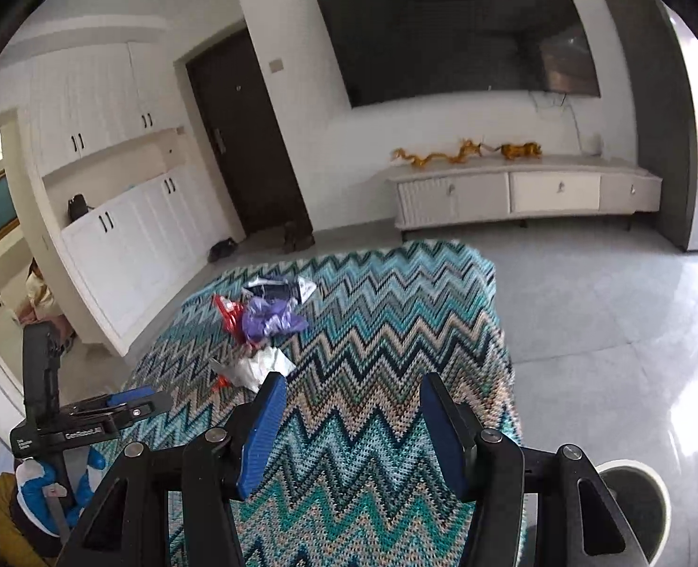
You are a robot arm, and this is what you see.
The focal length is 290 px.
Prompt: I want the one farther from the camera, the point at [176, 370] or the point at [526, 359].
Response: the point at [526, 359]

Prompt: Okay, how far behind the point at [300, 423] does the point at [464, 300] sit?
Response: 0.09 m

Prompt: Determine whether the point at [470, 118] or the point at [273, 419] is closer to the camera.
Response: the point at [273, 419]

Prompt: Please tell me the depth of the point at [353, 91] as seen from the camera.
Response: 1.36 m

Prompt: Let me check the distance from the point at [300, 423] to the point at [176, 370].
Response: 0.27 m

